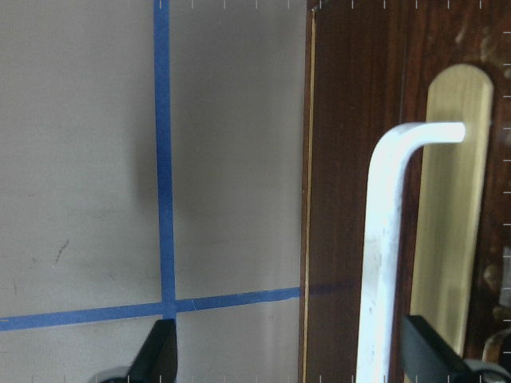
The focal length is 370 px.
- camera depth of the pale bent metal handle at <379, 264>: 14 centimeters
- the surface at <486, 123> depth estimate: 13 centimeters
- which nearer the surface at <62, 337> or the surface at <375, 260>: the surface at <375, 260>
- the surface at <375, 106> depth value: 20 centimeters
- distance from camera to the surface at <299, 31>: 27 centimeters
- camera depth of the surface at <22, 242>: 25 centimeters
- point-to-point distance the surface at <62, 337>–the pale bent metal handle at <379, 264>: 24 centimeters
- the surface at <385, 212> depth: 14 centimeters
